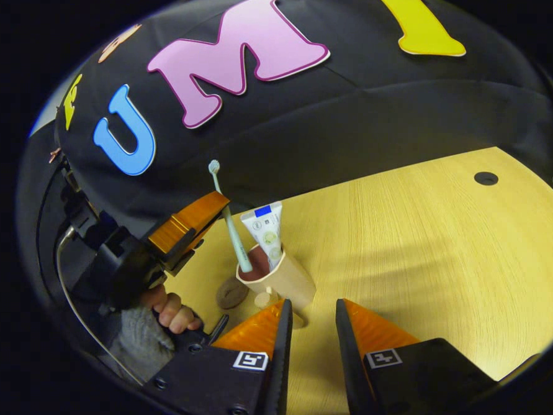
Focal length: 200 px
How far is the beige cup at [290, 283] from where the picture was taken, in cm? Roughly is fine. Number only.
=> 23
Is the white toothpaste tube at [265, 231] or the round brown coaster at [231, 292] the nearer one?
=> white toothpaste tube
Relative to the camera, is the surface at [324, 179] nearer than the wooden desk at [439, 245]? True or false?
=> false
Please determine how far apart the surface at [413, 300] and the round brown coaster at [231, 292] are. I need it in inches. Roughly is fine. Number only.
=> 13
